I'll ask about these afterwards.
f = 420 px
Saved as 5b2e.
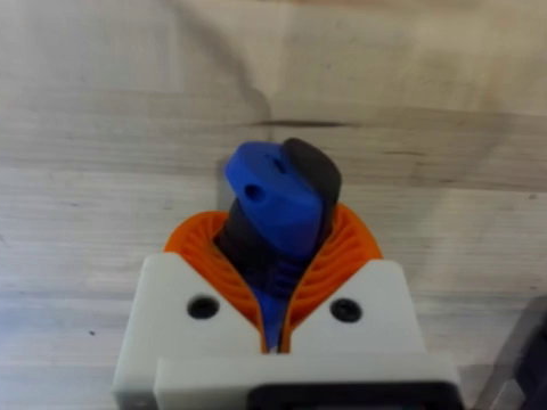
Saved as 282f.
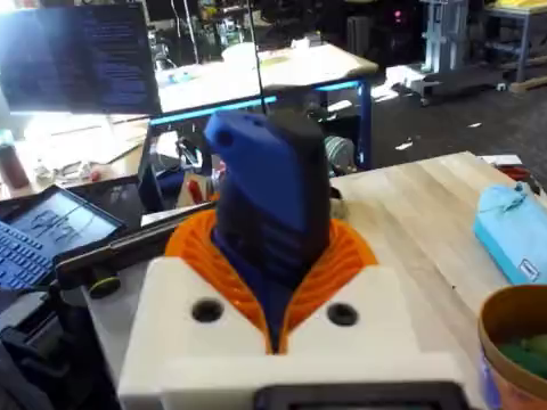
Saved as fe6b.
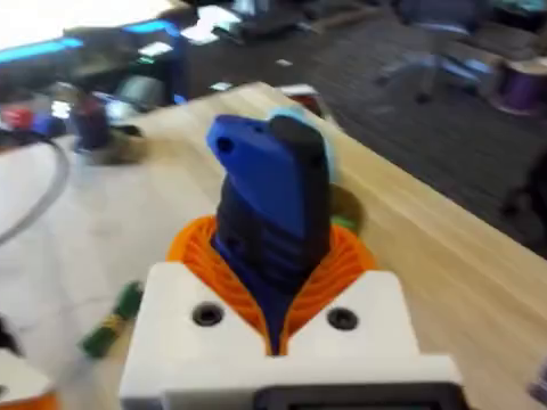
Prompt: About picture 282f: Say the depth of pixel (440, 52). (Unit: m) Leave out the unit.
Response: 4.031

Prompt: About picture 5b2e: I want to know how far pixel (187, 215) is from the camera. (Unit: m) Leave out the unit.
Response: 0.252

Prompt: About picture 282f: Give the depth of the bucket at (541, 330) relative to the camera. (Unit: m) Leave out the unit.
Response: 0.483

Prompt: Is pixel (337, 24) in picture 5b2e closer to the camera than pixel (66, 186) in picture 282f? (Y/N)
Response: Y

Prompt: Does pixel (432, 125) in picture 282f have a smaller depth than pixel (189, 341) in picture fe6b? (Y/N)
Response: N

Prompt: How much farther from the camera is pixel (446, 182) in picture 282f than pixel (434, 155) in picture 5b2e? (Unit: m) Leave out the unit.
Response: 0.644

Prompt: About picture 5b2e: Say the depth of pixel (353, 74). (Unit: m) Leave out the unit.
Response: 0.226

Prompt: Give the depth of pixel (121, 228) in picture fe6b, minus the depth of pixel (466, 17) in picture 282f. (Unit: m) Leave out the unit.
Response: -3.245

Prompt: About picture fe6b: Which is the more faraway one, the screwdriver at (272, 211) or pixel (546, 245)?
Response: pixel (546, 245)

